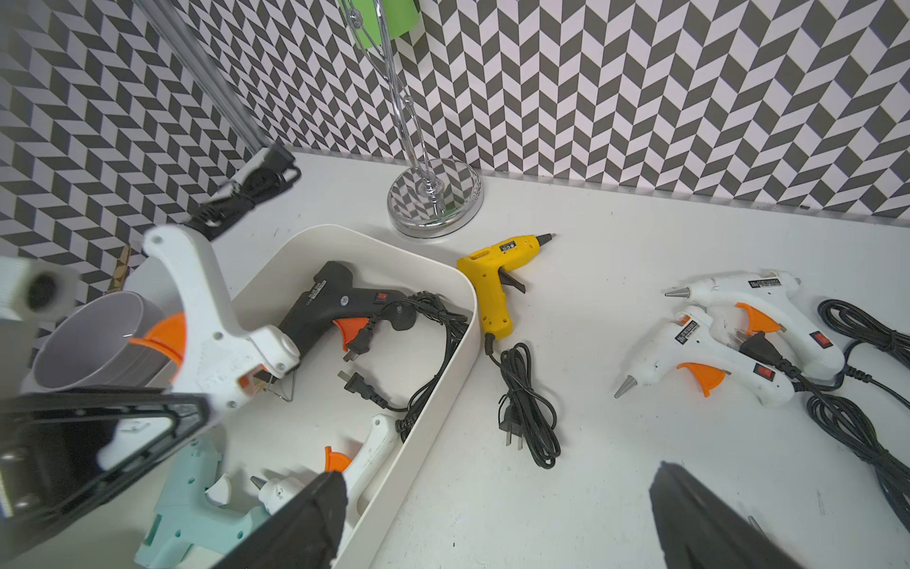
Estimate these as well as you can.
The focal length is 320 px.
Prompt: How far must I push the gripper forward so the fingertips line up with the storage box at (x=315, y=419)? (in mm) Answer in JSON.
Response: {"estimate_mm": 179}

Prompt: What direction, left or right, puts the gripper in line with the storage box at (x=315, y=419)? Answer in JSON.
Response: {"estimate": "left"}

